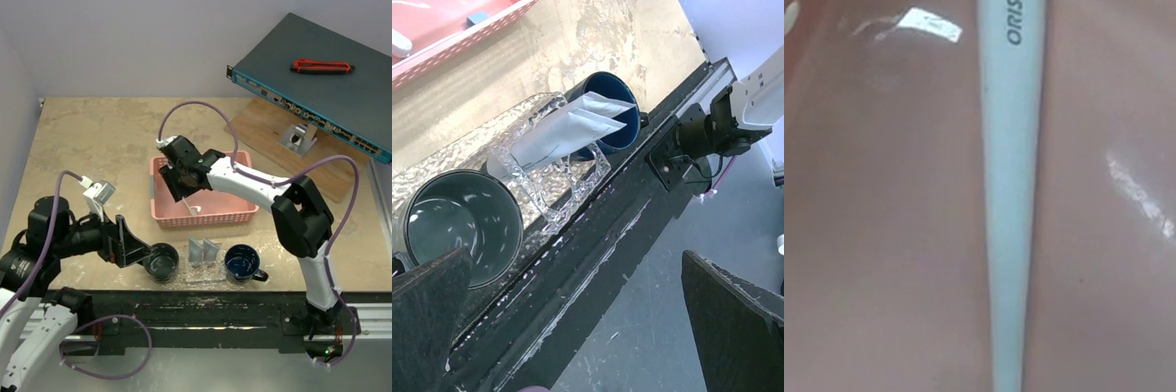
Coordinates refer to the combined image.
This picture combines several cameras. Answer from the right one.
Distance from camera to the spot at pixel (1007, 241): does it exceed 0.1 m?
Yes

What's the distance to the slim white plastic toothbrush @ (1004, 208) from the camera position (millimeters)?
190 mm

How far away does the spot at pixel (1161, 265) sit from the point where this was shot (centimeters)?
19.6 cm

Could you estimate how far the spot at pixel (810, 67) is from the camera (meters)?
0.191 m

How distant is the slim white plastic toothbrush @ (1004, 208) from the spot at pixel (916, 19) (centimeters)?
4.9 cm

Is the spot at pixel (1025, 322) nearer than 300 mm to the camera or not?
Yes

